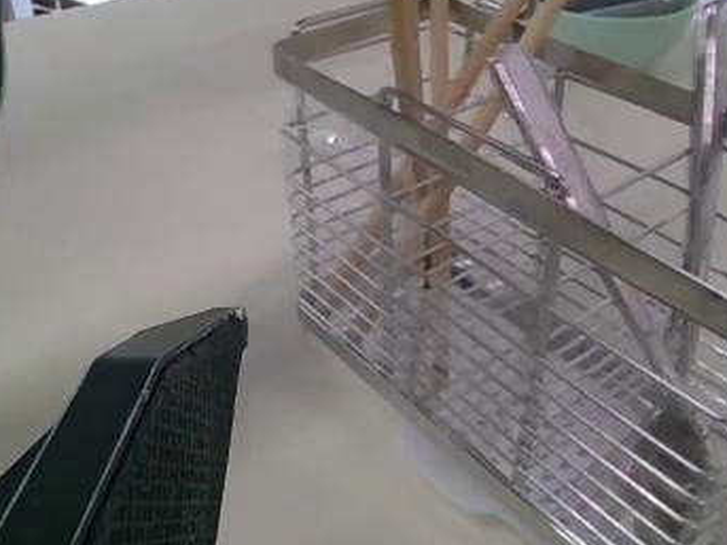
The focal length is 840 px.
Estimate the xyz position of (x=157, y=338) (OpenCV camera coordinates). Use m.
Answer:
(-0.021, 0.007, 0.086)

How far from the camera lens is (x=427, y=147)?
0.807 feet

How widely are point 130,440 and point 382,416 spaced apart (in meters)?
0.282

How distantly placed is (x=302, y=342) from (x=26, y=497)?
0.322 metres

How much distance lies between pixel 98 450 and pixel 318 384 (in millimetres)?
298

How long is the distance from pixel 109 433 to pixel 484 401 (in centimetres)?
26.1

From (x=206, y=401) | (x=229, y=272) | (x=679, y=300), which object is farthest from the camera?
(x=229, y=272)

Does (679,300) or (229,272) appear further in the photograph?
(229,272)

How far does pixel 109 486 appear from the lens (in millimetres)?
63

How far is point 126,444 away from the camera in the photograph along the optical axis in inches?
2.62

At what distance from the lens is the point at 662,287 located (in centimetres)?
18.8

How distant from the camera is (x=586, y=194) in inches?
8.30

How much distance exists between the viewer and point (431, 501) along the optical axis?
1.018ft

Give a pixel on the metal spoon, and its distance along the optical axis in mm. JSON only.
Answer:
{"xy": [579, 206], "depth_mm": 209}

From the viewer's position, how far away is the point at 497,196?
0.228 metres

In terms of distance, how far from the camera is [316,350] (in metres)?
0.379

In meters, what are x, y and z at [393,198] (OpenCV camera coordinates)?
(0.010, -0.025, 0.280)
